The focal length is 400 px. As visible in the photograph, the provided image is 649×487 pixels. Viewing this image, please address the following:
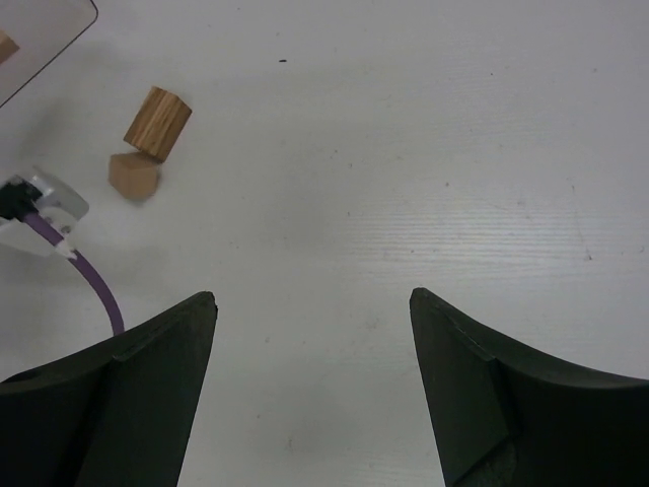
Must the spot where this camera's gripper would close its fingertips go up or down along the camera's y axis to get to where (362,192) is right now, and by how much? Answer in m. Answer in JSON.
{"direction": "up", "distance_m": 0.067}

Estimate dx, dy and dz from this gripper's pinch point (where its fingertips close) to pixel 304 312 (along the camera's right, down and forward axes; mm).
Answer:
(-13, 38, 195)

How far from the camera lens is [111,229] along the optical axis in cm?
39.1

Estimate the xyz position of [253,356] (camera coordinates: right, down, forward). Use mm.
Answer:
(-64, 95, 346)

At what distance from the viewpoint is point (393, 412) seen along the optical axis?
319 mm

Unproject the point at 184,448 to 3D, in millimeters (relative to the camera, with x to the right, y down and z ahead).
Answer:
(-42, 59, 116)

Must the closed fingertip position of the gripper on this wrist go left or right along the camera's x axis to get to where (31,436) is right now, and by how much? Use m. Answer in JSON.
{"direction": "left", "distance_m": 0.038}

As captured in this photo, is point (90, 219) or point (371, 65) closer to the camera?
point (371, 65)

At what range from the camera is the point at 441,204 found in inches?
13.32

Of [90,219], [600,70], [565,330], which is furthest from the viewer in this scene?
[90,219]

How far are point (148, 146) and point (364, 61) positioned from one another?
213mm

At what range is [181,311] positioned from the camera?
0.388 feet

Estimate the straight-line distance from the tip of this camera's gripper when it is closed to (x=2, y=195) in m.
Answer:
0.194

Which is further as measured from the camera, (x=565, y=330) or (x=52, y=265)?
(x=52, y=265)

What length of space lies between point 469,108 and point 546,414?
0.337 metres

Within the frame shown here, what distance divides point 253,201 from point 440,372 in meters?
0.288

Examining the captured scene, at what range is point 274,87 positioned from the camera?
0.384 metres

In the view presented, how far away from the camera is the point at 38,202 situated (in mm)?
225

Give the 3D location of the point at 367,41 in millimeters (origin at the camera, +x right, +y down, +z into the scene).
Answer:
(39, -193, 374)

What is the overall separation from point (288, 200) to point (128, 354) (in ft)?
0.931

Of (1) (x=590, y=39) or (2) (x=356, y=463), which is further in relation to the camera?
(1) (x=590, y=39)

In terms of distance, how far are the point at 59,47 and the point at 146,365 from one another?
1.628ft

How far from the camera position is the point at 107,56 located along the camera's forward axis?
425 millimetres

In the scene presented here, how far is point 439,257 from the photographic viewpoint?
0.332 meters

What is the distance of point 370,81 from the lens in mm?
367

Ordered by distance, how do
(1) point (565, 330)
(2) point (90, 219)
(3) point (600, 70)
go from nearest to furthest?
(1) point (565, 330) → (3) point (600, 70) → (2) point (90, 219)

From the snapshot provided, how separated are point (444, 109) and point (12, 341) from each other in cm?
46.8
